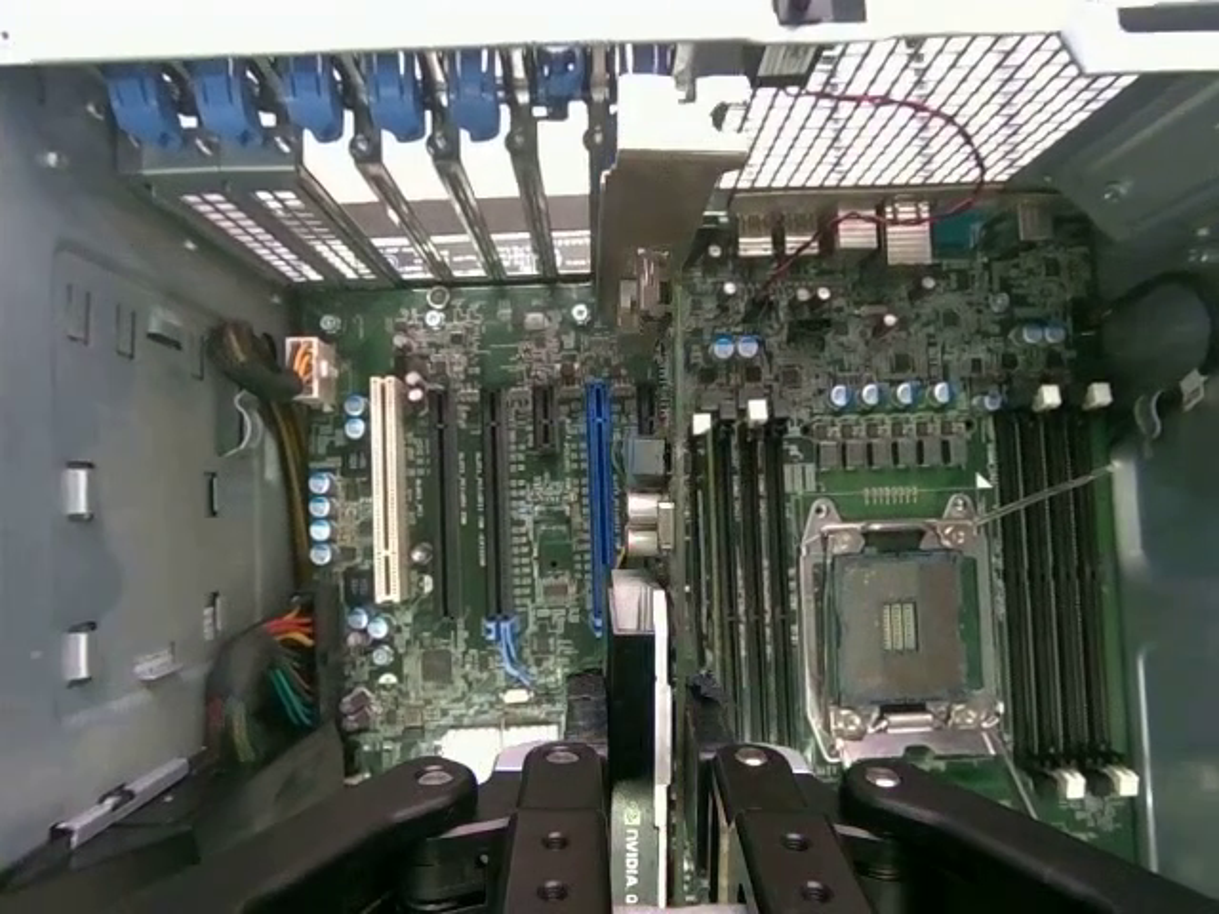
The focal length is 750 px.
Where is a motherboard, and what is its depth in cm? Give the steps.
Position in the image: (810, 448)
Opposite edges: (331, 575), (1110, 531)
Apparent span = sqrt((1110 - 331)^2 + (575 - 531)^2) = 780 px
True span: about 31.1 cm
Depth = focal length * true span / apparent span = 750 * 31.1 / 780 = 29.9 cm
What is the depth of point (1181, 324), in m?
0.260
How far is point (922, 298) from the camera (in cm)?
30.3
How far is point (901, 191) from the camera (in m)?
0.270
